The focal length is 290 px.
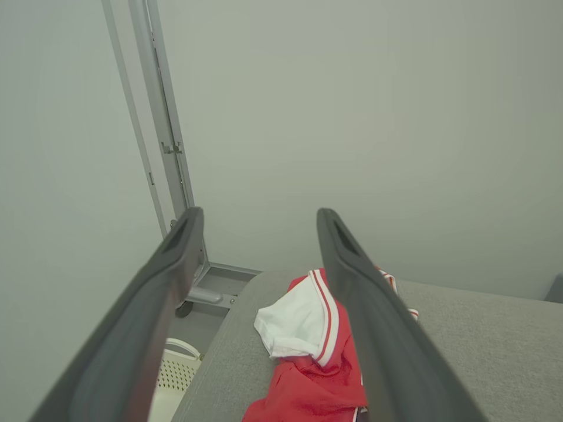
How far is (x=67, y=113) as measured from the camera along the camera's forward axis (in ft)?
1.456

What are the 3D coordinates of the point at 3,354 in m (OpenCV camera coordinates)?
(-0.405, 0.213, 0.366)

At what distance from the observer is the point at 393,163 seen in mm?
672

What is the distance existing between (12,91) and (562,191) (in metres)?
0.999

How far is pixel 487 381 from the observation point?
34.3 centimetres

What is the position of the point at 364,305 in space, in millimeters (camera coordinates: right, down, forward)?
(20, 23, 72)

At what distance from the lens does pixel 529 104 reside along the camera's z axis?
22.17 inches

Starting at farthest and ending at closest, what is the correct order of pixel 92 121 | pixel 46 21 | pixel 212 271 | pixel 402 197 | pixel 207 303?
pixel 212 271 > pixel 207 303 > pixel 402 197 > pixel 92 121 > pixel 46 21

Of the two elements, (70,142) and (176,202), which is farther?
(176,202)

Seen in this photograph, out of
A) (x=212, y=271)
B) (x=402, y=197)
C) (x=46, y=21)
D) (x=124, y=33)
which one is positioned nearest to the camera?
(x=46, y=21)

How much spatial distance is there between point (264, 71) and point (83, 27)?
0.360m

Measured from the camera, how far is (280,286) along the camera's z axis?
509mm

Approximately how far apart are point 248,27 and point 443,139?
0.475 m

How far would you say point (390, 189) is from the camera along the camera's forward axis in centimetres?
70.3

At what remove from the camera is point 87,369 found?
0.051 metres

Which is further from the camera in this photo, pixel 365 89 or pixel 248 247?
pixel 248 247

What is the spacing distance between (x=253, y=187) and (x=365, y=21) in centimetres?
44.9

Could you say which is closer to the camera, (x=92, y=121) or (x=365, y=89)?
(x=92, y=121)

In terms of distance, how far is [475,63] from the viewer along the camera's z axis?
0.551m

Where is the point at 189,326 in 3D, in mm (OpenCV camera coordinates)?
(-267, 337, 818)

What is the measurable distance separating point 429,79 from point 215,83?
45.8 cm

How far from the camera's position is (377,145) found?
0.662 m

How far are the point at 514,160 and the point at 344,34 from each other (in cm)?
42.6
